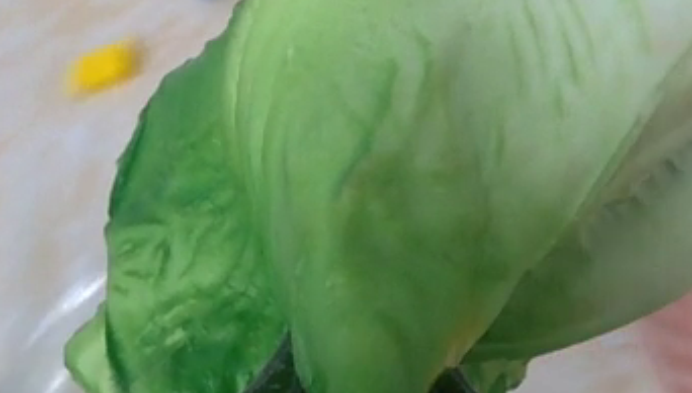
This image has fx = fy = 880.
The range from the camera to the lettuce seen at (547, 82) is 4.6 in.
Of the pair the point at (630, 5) and the point at (102, 90), the one farther out is the point at (102, 90).
Compared with the point at (650, 142), the point at (61, 223) is farther from the lens by 18.6 in.
Relative to the camera, the point at (262, 31) sits at a depth of 5.3 in.
The distance between the lens and the point at (365, 359) is 4.2 in.
